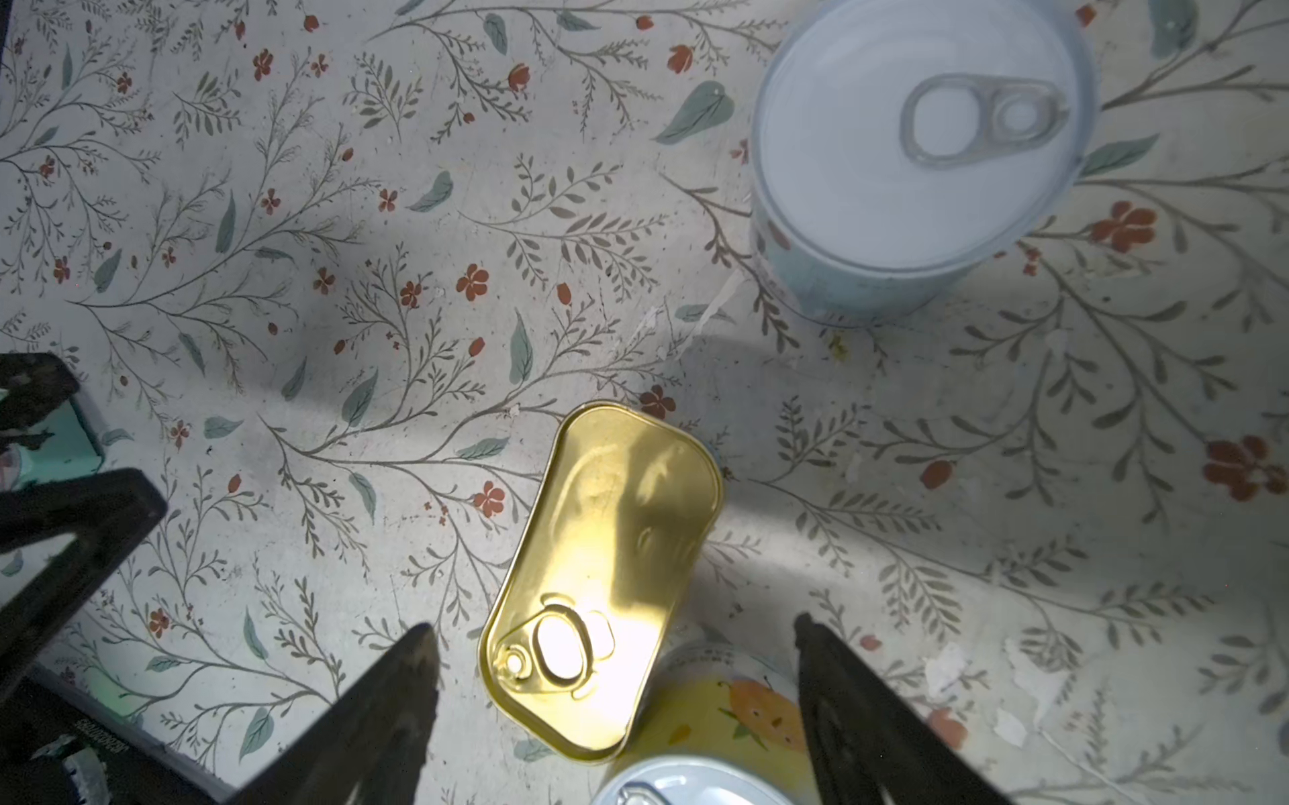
With the gripper opened to 0.1 m, will the gold-topped tin fit between the fingers? -> Yes.
What depth would a depth sensor at the camera report for the gold-topped tin? Report lengths in m. -> About 0.139 m.
Longest side of the gold-topped tin — how long? Report lengths in m. -> About 0.100 m.
Find the distance between the white-lidded can @ [924, 119] and the camera. Report lengths in m. -> About 0.111 m.
dist the white-lidded can @ [924, 119] to the gold-topped tin @ [628, 501]? Report lengths in m. -> About 0.122 m.
